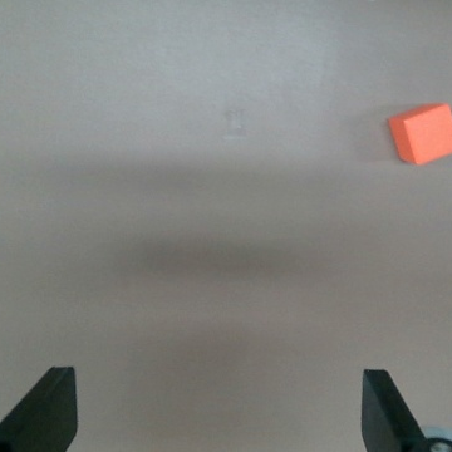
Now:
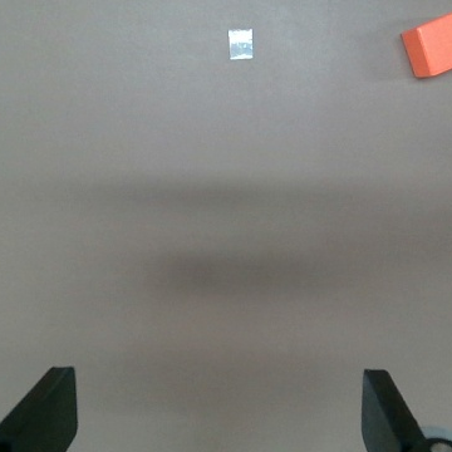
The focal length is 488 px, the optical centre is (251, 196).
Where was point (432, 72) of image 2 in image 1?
[417, 160]
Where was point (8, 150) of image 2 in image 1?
[0, 217]
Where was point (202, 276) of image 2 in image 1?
[191, 341]
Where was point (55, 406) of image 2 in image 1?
on the gripper
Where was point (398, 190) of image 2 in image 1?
[381, 262]
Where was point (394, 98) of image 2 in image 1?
[380, 177]
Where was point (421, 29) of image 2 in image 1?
[408, 121]
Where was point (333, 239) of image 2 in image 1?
[318, 307]
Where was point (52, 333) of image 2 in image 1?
hidden
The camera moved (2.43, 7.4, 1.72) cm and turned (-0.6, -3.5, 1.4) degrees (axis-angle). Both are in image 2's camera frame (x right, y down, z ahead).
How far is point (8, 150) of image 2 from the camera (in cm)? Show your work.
Same point in image 1: (0, 217)
Lens distortion: small
With the camera's turn undone = (0, 217) rotated by (0.6, 3.5, -1.4) degrees = (37, 217)
Shift in y = 217 − 150 = 67 px
Pixels from centre = 217 − 196 = 21 px
Depth = (focal length × move down − pixels from centre × move ahead) ÷ shift = (488 × 7.4 − 21 × 1.72) ÷ 67 = (3611.2 − 36.12) ÷ 67 = 3575.08 ÷ 67 = 53.4 cm
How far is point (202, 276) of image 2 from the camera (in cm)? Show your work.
Same point in image 1: (191, 341)
Lens distortion: small
With the camera's turn undone = (191, 341) rotated by (0.6, 3.5, -1.4) degrees = (225, 336)
Shift in y = 336 − 276 = 60 px
Pixels from centre = 336 − 196 = 140 px
Depth = (focal length × move down − pixels from centre × move ahead) ÷ shift = (488 × 7.4 − 140 × 1.72) ÷ 60 = (3611.2 − 240.8) ÷ 60 = 3370.4 ÷ 60 = 56.2 cm
